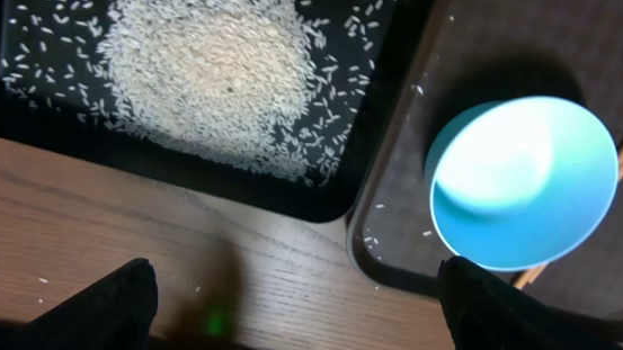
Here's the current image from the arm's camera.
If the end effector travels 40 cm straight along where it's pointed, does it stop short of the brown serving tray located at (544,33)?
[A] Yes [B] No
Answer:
[B] No
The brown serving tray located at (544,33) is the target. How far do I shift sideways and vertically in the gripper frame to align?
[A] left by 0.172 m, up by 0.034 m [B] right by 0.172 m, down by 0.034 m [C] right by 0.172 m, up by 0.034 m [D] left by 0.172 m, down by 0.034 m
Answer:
[C] right by 0.172 m, up by 0.034 m
